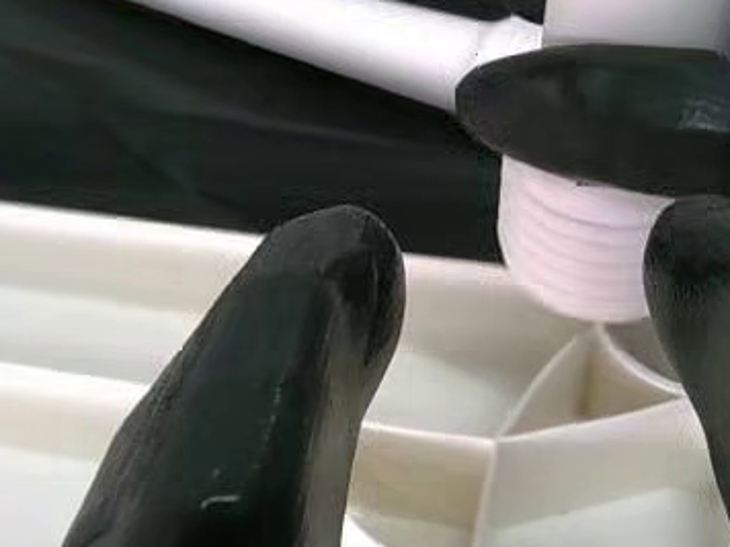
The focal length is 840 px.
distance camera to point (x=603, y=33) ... 135 millimeters
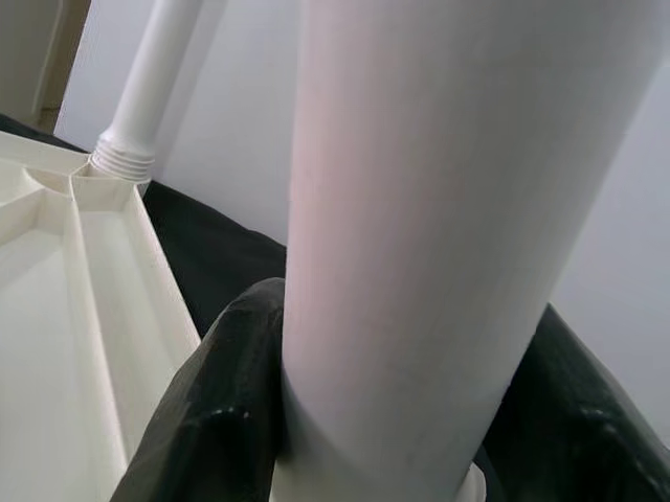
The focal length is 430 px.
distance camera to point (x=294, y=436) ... 65 millimeters
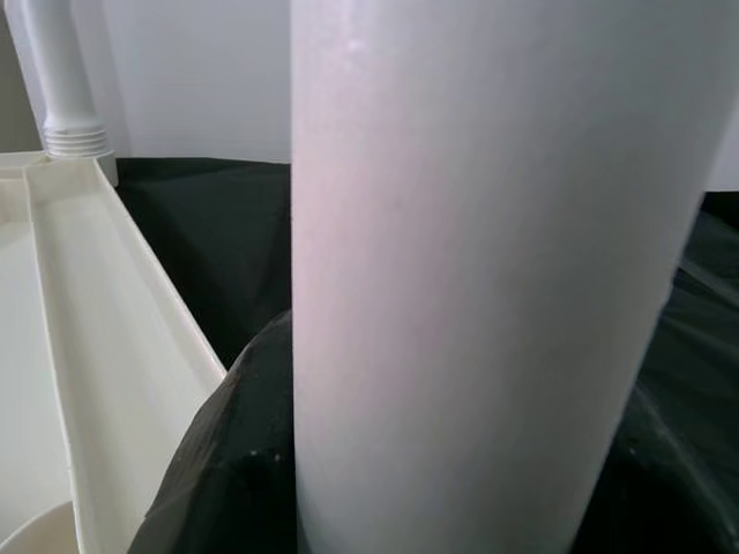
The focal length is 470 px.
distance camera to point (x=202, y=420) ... 62 millimeters
